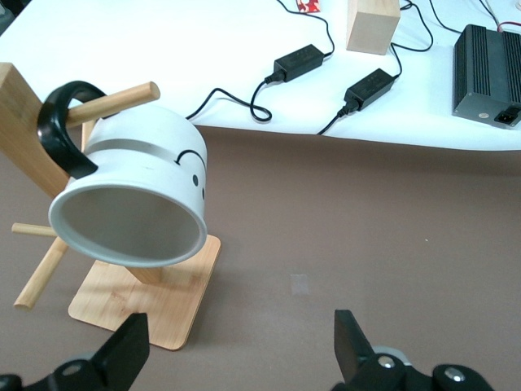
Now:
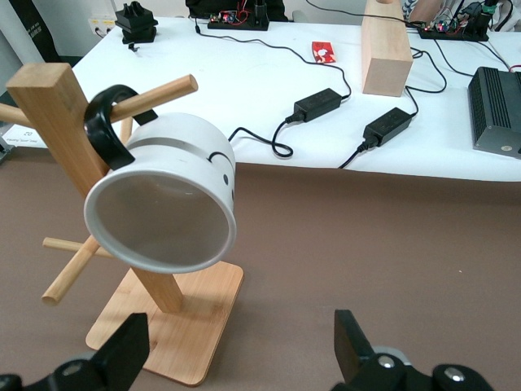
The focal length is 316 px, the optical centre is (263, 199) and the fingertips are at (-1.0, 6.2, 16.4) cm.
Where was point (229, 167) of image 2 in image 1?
[199, 163]
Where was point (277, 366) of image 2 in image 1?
[252, 331]
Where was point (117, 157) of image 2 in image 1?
[77, 165]
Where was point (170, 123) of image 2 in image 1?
[134, 119]
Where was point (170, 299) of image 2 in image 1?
[149, 273]
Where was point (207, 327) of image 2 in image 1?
[186, 296]
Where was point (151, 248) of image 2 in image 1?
[123, 245]
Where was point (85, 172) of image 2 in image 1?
[47, 173]
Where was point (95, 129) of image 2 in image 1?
[50, 137]
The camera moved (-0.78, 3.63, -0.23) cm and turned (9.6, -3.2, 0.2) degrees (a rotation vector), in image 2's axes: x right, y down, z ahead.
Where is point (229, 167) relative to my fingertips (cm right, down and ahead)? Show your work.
Same point in image 1: (199, 163)
Lens distortion: small
With the camera's turn undone = (199, 163) rotated by (-9.6, 3.2, -0.2) degrees = (217, 216)
Shift in y = 216 − 167 = 49 px
Pixels from centre = 216 − 199 = 17 px
Depth = (focal length × move down − pixels from centre × move ahead) / shift = (316 × 3.63 − 17 × (-0.23)) / 49 = (1147.08 − (-3.91)) / 49 = 1150.99 / 49 = 23.5 cm
Right of the camera = (x − centre x) × depth / focal length = (229 − 263) × 23.5 / 316 = -2.5 cm
Down from the camera = (y − centre y) × depth / focal length = (167 − 199) × 23.5 / 316 = -2.4 cm
Offset = (right, down, depth) − fingertips = (-2.5, -2.4, 23.5) − (-1.0, 6.2, 16.4) = (-1.5, -8.6, 7.1) cm
Is that point where the fingertips would close? no
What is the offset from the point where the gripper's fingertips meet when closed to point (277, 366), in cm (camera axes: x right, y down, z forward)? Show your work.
Same point in image 1: (252, 331)
Lens distortion: small
With the camera's turn undone = (252, 331) rotated by (-9.6, 3.2, -0.2) degrees = (270, 398)
Shift in y = 398 − 366 = 32 px
Pixels from centre = 398 − 199 = 199 px
Depth = (focal length × move down − pixels from centre × move ahead) / shift = (316 × 3.63 − 199 × (-0.23)) / 32 = (1147.08 − (-45.77)) / 32 = 1192.85 / 32 = 37.3 cm
Right of the camera ≈ 1.7 cm
Down from the camera ≈ 20.0 cm
Offset = (right, down, depth) − fingertips = (1.7, 20.0, 37.3) − (-1.0, 6.2, 16.4) = (2.7, 13.8, 20.9) cm
Is that point where the fingertips would close? no
